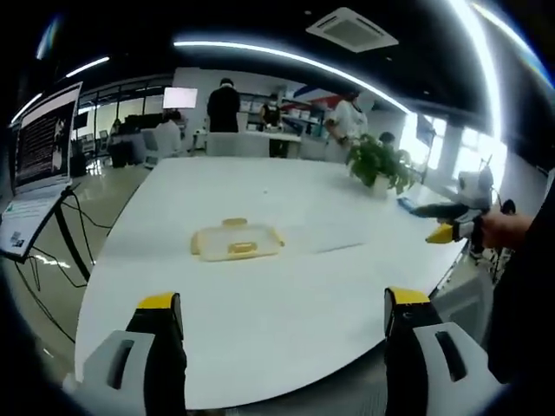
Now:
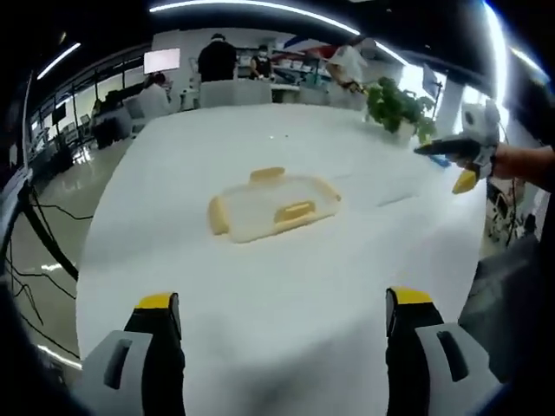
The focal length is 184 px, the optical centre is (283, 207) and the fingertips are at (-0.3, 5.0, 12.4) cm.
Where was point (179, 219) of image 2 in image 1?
[172, 241]
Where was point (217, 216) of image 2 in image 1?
[195, 243]
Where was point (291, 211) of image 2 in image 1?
[239, 247]
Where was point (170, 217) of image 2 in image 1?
[166, 239]
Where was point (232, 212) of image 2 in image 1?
[204, 242]
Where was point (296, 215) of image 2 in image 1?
[243, 250]
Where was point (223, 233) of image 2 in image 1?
[197, 254]
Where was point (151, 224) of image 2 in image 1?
[153, 241]
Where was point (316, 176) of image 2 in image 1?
[270, 226]
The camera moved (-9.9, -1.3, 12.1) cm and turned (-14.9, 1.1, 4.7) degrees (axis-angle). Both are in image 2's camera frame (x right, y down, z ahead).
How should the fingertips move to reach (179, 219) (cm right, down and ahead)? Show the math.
In image 1: (172, 241)
Lens distortion: too large to triangulate
Depth ≈ 23.2 cm
Right of the camera ≈ -14.7 cm
Down from the camera ≈ 1.7 cm
Offset = (right, down, depth) − fingertips = (-14.7, 1.7, 23.2) − (-0.3, 5.0, 12.4) = (-14.4, -3.3, 10.8) cm
If I closed now, would that point be between the fingertips? no
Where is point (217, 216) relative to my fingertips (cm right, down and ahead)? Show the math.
In image 1: (195, 243)
Lens distortion: too large to triangulate
Depth ≈ 24.3 cm
Right of the camera ≈ -9.1 cm
Down from the camera ≈ 1.2 cm
Offset = (right, down, depth) − fingertips = (-9.1, 1.2, 24.3) − (-0.3, 5.0, 12.4) = (-8.8, -3.8, 11.9) cm
If I closed now, would that point be between the fingertips? no
